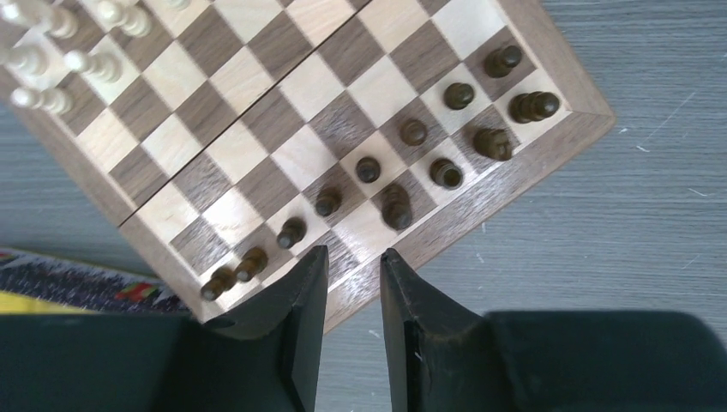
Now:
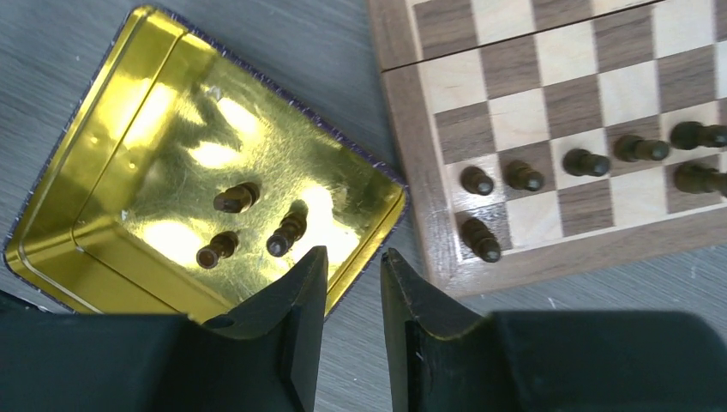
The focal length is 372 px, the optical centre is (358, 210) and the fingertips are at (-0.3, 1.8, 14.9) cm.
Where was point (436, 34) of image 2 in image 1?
[136, 186]
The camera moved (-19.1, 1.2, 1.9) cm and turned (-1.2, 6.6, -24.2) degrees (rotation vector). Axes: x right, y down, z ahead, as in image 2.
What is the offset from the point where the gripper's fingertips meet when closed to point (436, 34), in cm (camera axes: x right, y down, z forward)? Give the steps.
Match in image 1: (136, 186)
Lens distortion: small
With the camera's turn undone = (136, 186) rotated by (1.2, -6.6, 24.2) degrees = (108, 71)
Parallax in x = 108 - 436 = -328 px
Pixels from centre = 108 - 358 = -250 px
Depth = (focal length * move right - pixels from centre * move ahead) / parallax = (372 * (-19.1) - (-250) * 1.9) / (-328) = (-7105.2 - (-475)) / (-328) = -6630.2 / (-328) = 20.2 cm
Right of the camera = (x - centre x) * depth / focal length = (436 - 358) * 20.2 / 372 = 4.2 cm
Down from the camera = (y - centre y) * depth / focal length = (34 - 210) * 20.2 / 372 = -9.6 cm
Offset = (right, down, depth) - fingertips = (4.2, -9.6, 20.2) - (-0.3, 1.8, 14.9) = (4.5, -11.4, 5.3) cm
Between the fingers? no
